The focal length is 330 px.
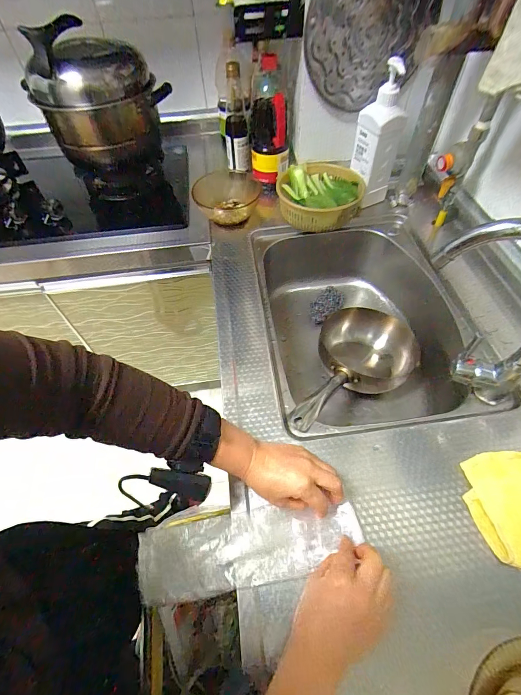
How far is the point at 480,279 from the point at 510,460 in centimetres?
38.0

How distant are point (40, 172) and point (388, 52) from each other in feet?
3.928

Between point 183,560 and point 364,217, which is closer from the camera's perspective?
point 183,560

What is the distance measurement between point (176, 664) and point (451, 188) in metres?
1.003

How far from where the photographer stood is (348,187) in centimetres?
79.0

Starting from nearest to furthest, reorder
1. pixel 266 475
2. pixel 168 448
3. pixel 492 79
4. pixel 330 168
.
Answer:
1. pixel 168 448
2. pixel 266 475
3. pixel 492 79
4. pixel 330 168

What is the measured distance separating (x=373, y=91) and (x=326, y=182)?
201mm

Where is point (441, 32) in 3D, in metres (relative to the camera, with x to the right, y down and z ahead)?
(0.315, -0.547, 0.569)

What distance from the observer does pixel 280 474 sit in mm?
394

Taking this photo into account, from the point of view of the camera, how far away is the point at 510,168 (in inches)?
25.38

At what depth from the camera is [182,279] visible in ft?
2.852

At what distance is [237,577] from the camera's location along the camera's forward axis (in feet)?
1.303

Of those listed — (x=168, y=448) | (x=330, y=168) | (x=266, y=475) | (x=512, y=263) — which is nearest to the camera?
(x=168, y=448)

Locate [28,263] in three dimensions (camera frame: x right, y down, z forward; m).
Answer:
(-0.556, -0.200, 0.784)

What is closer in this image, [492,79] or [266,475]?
[266,475]

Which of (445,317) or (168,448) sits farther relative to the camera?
(445,317)

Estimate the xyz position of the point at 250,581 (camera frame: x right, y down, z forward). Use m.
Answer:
(-0.012, 0.283, 0.397)

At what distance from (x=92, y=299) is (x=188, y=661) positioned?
802 mm

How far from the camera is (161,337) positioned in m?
1.060

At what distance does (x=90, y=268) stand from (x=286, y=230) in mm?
479

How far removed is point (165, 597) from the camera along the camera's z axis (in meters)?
0.387

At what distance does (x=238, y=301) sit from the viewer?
0.673 metres

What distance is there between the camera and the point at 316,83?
0.718m
